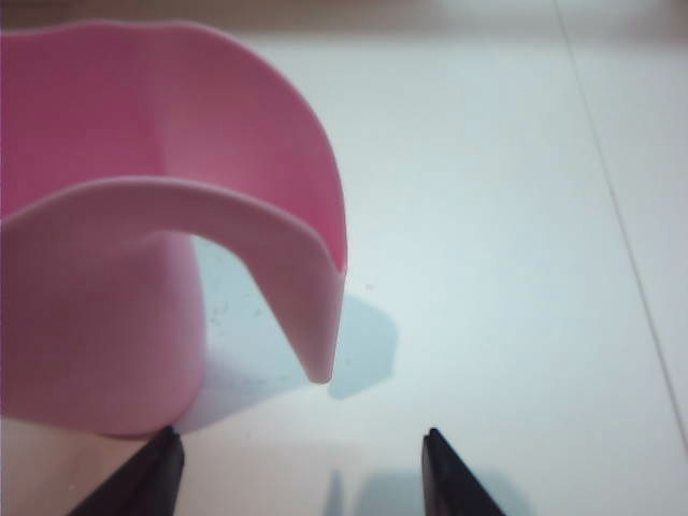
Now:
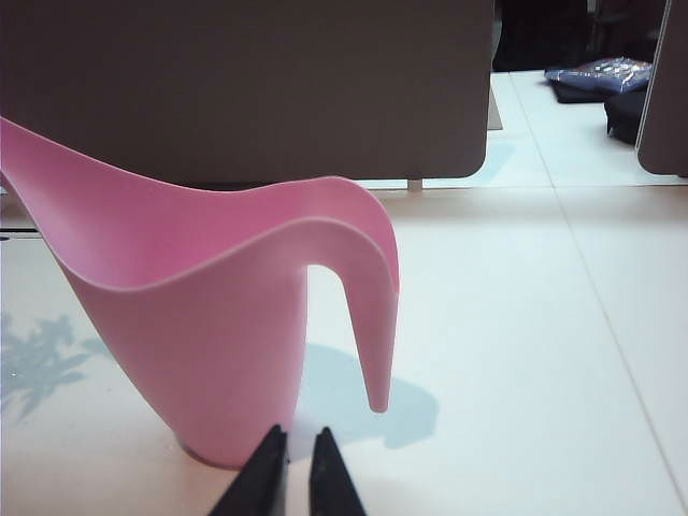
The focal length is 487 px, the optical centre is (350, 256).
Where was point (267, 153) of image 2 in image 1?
out of view
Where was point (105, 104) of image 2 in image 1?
out of view
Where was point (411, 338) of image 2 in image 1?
[361, 229]
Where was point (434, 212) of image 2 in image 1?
[390, 25]
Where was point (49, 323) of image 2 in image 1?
out of view
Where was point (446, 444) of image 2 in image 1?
[409, 388]
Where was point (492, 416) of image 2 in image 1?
[467, 344]
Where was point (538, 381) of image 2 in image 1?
[524, 288]
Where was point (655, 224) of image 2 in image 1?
[673, 45]
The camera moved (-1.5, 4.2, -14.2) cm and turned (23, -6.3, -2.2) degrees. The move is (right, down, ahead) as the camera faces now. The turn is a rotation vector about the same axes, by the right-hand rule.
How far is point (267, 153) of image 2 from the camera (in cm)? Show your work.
In image 1: out of view, so can't triangulate
Depth by eye ~ 75.9 cm
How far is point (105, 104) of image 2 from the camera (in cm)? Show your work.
In image 1: out of view, so can't triangulate
Depth by eye ~ 75.8 cm
